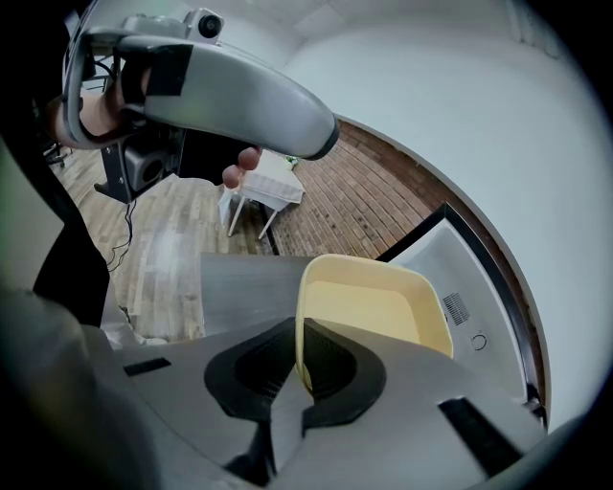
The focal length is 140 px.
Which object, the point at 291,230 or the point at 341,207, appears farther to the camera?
the point at 291,230

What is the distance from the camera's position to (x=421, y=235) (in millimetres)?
216

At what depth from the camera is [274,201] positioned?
1.248 metres

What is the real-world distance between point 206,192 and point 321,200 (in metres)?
1.462

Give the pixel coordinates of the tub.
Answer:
(374, 311)

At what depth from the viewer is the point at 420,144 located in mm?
505

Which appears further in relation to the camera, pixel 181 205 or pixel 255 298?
pixel 181 205

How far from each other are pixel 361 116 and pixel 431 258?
1.003 metres

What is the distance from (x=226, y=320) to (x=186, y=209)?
1.516 m

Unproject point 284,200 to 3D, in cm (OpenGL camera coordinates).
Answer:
(-19.1, 40.8, -126.8)

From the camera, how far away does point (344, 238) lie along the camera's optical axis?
3.181 feet

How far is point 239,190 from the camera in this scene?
986mm

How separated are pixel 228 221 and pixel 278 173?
0.790m

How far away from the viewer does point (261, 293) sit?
43.0 centimetres

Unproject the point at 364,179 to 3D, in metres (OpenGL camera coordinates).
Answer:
(0.391, 0.441, -0.876)

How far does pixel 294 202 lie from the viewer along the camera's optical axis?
4.344 ft

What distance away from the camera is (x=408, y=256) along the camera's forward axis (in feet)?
0.809

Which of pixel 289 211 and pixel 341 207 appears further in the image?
pixel 289 211
